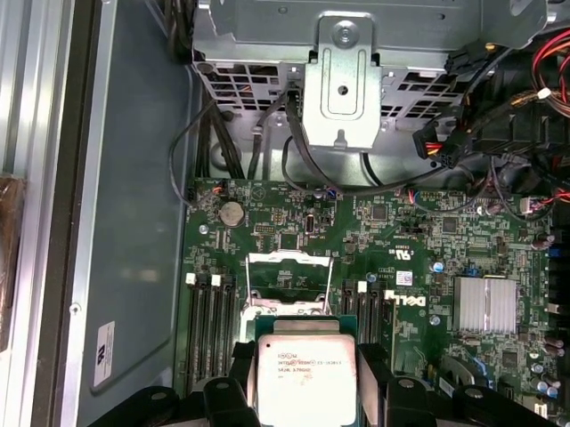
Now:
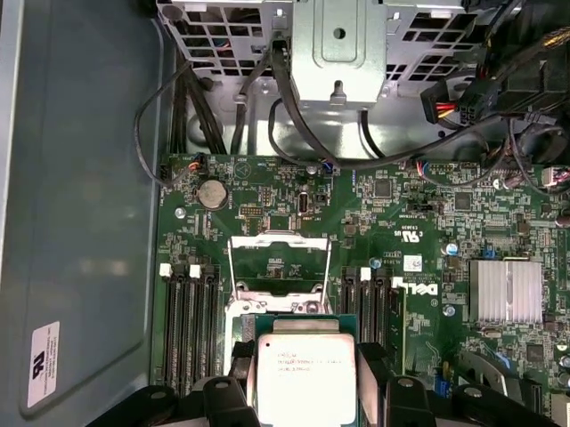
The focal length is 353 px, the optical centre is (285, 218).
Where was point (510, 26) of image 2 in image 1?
[486, 84]
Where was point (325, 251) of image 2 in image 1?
[327, 267]
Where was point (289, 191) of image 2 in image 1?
[298, 213]
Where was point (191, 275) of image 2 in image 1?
[213, 283]
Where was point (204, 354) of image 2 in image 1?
[221, 352]
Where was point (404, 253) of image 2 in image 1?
[397, 269]
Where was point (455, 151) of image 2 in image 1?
[445, 180]
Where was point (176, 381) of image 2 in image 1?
[197, 374]
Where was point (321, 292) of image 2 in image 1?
[323, 300]
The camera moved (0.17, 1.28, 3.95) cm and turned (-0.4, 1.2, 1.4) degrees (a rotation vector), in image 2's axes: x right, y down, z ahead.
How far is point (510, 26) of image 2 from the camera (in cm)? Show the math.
Match in image 1: (486, 84)
Lens distortion: small
Without the rotation = (486, 84) rotated by (0.4, -1.2, -1.4) degrees = (474, 78)
Parallax in y = 78 − 26 = 52 px
Pixels from centre = 78 − 218 = -140 px
Depth = (focal length × move down − pixels from centre × move ahead) ÷ parallax = (353 × 1.28 − (-140) × 3.95) ÷ 52 = (451.84 − (-553)) ÷ 52 = 1004.84 ÷ 52 = 19.3 cm
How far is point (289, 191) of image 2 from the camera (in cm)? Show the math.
Match in image 1: (298, 213)
Lens distortion: small
Without the rotation = (298, 213) rotated by (0.4, -1.2, -1.4) degrees = (290, 210)
Parallax in y = 210 − 191 = 19 px
Pixels from centre = 210 − 218 = -8 px
Depth = (focal length × move down − pixels from centre × move ahead) ÷ parallax = (353 × 1.28 − (-8) × 3.95) ÷ 19 = (451.84 − (-31.6)) ÷ 19 = 483.44 ÷ 19 = 25.4 cm
